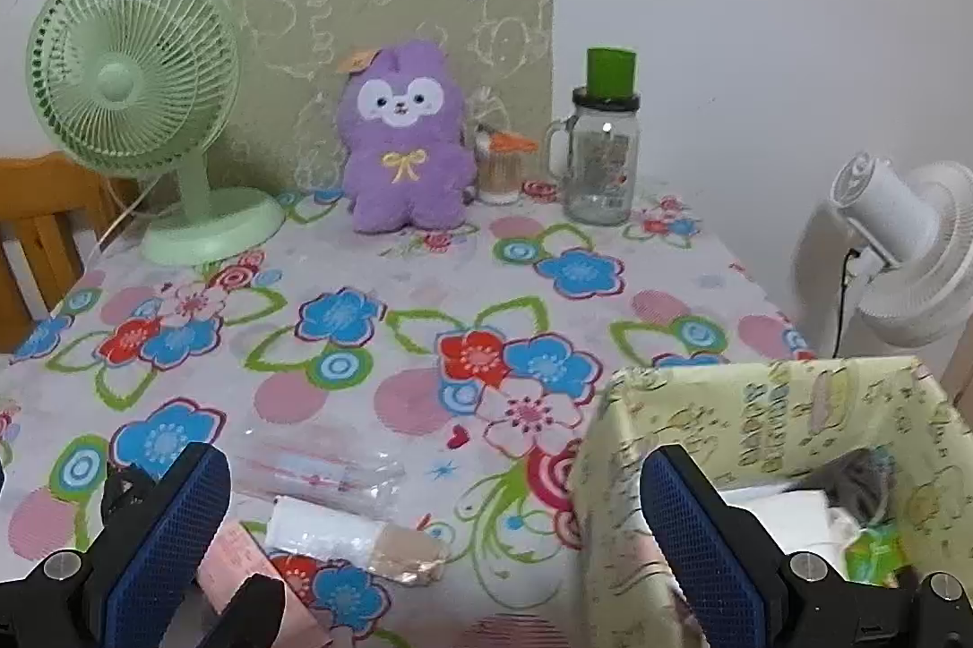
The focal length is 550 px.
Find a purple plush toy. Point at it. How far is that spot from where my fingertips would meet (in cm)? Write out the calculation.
Where the fingertips would meet: at (438, 451), depth: about 12.9 cm
Purple plush toy: at (410, 168), depth: about 54.6 cm
Forward = object depth - fingertip depth = 54.6 - 12.9 = 41.7 cm
Right of the fingertips: about -2.4 cm
Down from the fingertips: about -16.8 cm
Total distance = sqrt(forward^2 + right^2 + down^2) = sqrt(41.7^2 + (-2.4)^2 + (-16.8)^2) = 45.0 cm
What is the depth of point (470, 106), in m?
0.64
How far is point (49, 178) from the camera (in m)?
0.62
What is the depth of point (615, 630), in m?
0.17
